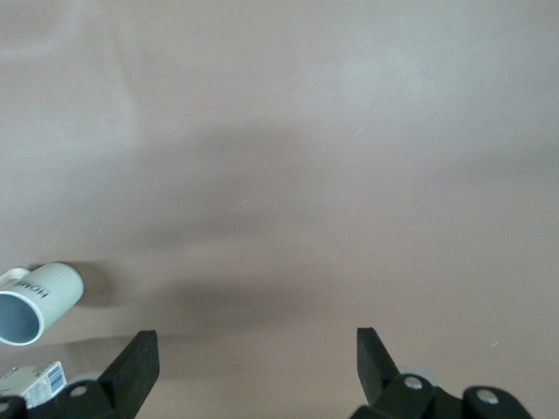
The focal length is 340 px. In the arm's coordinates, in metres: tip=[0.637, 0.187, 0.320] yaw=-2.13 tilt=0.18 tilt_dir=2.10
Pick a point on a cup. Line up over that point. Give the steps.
Cup: pixel (36, 297)
Spot straight below the gripper: (291, 190)
Offset right in the picture ≈ -0.332 m
Offset up in the picture ≈ -0.125 m
Picture right, in the arm's axes = (cos(yaw), sin(yaw)) = (cos(-2.13), sin(-2.13)) = (-0.531, -0.848)
Picture up, in the arm's axes = (-sin(yaw), cos(yaw)) = (0.848, -0.531)
Move = offset right * picture right + offset up * picture up = -0.332 * (-0.531, -0.848) + (-0.125) * (0.848, -0.531) = (0.070, 0.348) m
Target = tip + move = (0.637, 0.187) + (0.070, 0.348) = (0.707, 0.535) m
Distance to move = sqrt(0.070^2 + 0.348^2) = 0.355 m
Lined up already (within 0.02 m)? 0.355 >= 0.02, so no
